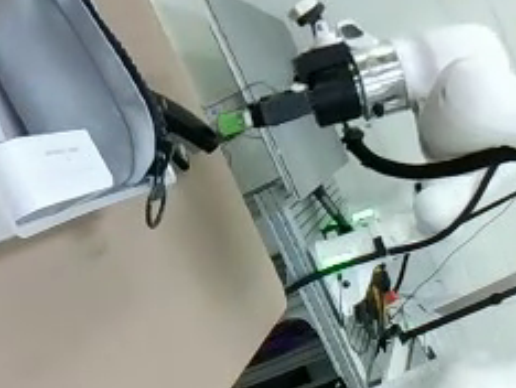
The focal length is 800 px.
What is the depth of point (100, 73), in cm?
62.2
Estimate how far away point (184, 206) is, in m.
0.912
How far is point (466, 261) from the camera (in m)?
3.257
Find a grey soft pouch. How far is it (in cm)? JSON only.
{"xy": [67, 78], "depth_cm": 62.0}
